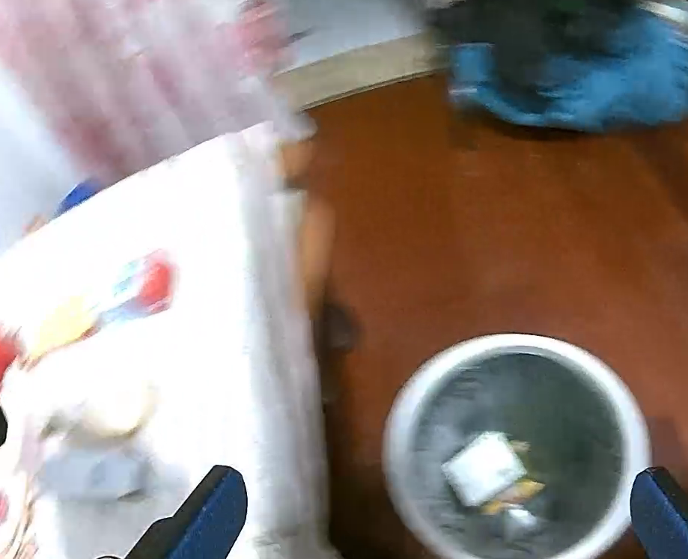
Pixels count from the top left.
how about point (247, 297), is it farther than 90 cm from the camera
no
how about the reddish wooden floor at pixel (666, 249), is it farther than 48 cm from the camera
yes
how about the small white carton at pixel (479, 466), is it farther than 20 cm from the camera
yes
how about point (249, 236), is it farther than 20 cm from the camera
yes
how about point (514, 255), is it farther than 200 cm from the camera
no
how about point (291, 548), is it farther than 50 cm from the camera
no
